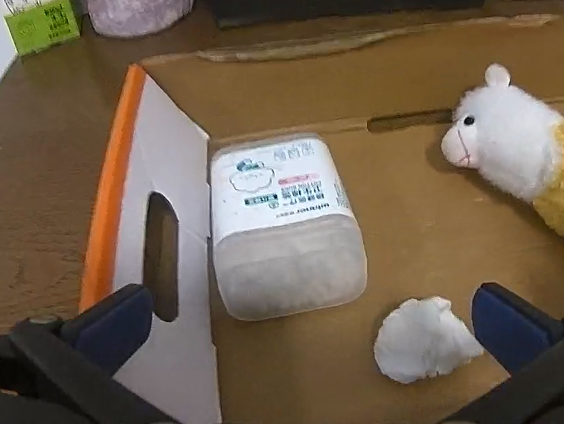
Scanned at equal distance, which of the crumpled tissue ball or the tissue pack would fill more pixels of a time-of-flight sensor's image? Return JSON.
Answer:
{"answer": "the tissue pack"}
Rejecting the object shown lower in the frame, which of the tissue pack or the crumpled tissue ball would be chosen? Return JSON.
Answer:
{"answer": "the tissue pack"}
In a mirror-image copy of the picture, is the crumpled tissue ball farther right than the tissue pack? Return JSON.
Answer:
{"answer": "no"}
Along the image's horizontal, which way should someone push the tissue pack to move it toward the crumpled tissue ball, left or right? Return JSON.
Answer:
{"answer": "right"}
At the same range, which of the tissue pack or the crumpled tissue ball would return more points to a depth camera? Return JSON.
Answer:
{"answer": "the tissue pack"}
